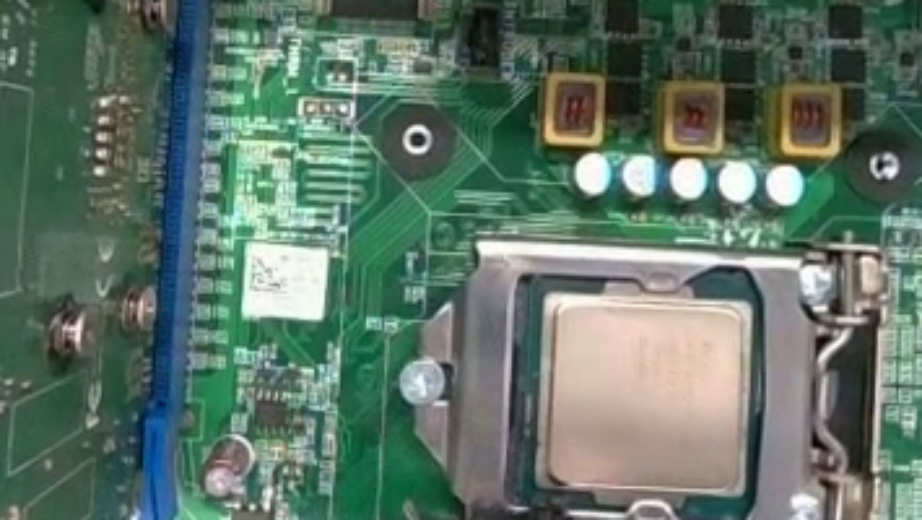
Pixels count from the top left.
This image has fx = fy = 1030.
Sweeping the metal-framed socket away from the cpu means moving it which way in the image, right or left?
right

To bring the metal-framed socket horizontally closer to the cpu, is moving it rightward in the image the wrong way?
yes

